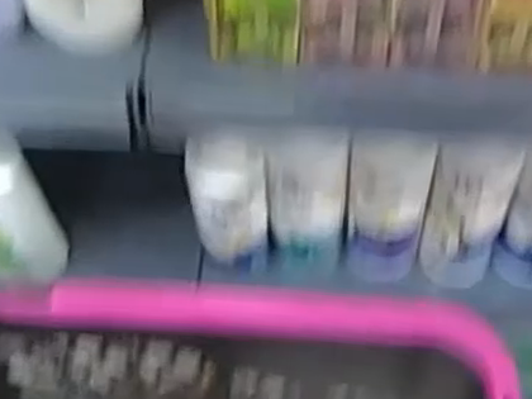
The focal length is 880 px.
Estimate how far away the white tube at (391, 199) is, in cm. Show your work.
Edges: (397, 135), (383, 281)
Real size ~ 13.8 cm
Apparent size = sqrt((397 - 383)**2 + (281 - 135)**2) = 147 px
Distance from the camera = focal length * real size / apparent size = 880 * 13.8 / 147 = 82.6 cm
